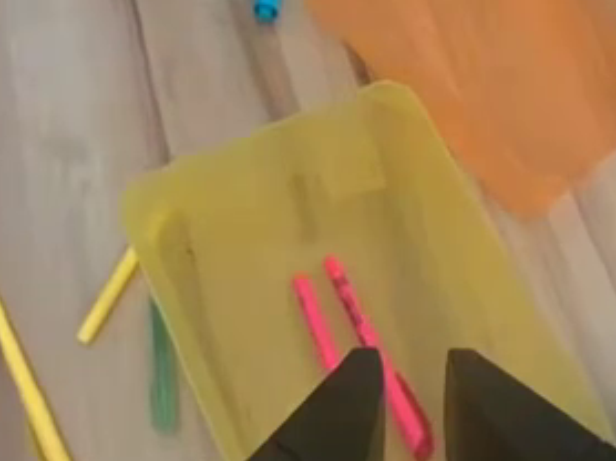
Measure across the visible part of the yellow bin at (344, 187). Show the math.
Real span ~ 20.5 cm
Opposite edges: (208, 423), (500, 246)
Span in pixels = sqrt((500 - 208)**2 + (423 - 246)**2) = 341 px
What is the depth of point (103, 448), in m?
0.419
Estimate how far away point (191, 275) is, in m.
0.456
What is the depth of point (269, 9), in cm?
51.3
